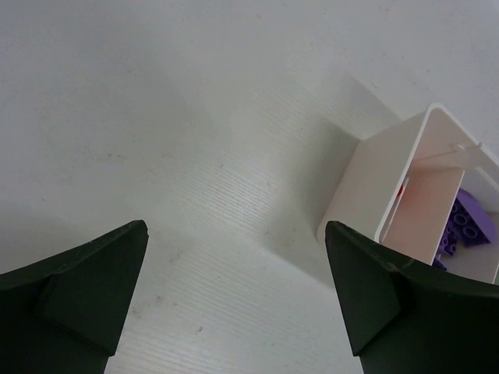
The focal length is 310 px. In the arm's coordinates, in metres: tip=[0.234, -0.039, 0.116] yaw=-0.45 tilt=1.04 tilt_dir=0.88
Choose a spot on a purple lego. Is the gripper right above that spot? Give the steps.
Purple lego: at (468, 226)
Going straight down, the gripper lands at: (192, 223)
Offset right in the picture ≈ 0.287 m
Offset up in the picture ≈ -0.006 m
Picture right, in the arm's axes = (cos(yaw), sin(yaw)) = (cos(-0.45), sin(-0.45)) = (0.900, -0.435)
Picture up, in the arm's axes = (-sin(yaw), cos(yaw)) = (0.435, 0.900)
Move = offset right * picture right + offset up * picture up = 0.287 * (0.900, -0.435) + (-0.006) * (0.435, 0.900) = (0.256, -0.130) m
Target = tip + move = (0.234, -0.039) + (0.256, -0.130) = (0.490, -0.169) m
Length of the move = sqrt(0.256^2 + (-0.130)^2) = 0.287 m
Lined up (within 0.02 m)? 0.287 >= 0.02, so no
